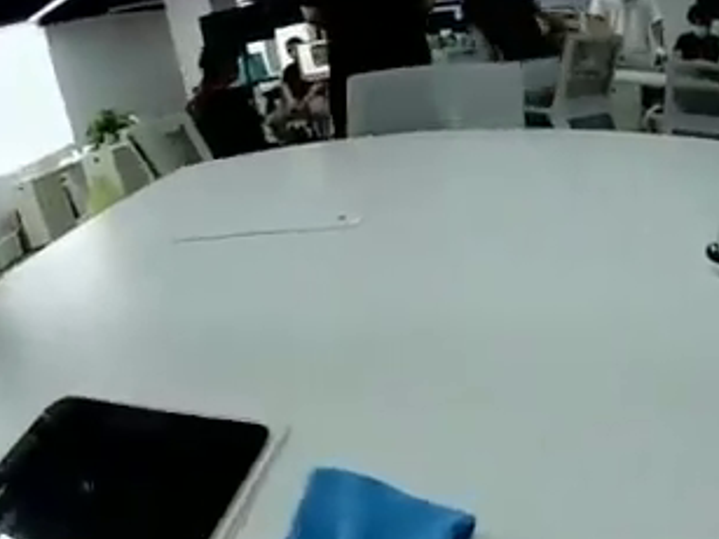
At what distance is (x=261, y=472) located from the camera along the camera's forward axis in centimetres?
26.4

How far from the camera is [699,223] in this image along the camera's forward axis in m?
0.508

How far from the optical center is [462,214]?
2.023 ft

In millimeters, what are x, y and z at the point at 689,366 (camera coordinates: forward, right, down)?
(288, 234, 57)

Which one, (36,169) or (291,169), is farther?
(36,169)

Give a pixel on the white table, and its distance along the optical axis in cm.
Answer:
[551,329], 35.5 cm

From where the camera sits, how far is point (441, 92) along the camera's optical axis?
1.202m

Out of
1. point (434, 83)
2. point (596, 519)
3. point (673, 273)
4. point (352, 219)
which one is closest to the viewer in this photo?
point (596, 519)

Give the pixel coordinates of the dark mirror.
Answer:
(115,495)

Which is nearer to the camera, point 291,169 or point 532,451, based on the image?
point 532,451

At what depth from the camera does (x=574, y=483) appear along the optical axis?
8.77 inches

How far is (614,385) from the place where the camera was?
286 millimetres

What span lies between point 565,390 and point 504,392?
4.1cm

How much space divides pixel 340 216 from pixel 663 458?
0.523m

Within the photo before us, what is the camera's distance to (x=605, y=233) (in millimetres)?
510

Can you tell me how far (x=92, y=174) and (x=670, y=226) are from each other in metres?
4.136

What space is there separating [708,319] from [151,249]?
727mm

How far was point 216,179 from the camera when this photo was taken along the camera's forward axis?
1140mm

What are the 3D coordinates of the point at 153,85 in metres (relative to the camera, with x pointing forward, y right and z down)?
(5.861, -2.661, -2.549)
